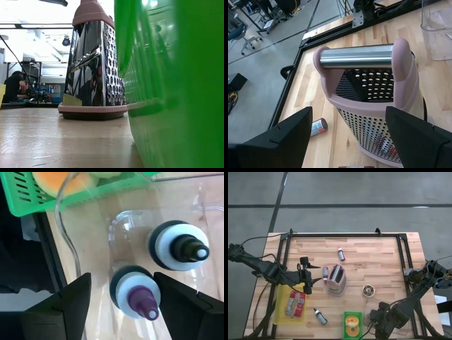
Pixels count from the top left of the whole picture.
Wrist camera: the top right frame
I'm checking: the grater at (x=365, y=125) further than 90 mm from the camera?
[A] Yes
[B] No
[A]
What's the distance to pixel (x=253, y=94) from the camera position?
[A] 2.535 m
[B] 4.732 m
[A]
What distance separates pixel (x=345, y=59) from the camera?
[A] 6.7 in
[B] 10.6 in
[A]
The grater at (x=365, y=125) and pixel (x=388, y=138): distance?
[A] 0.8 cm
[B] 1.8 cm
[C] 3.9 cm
[C]
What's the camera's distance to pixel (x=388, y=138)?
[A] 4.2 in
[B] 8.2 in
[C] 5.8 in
[B]
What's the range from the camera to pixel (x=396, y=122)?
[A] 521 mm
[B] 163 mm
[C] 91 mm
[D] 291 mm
[C]
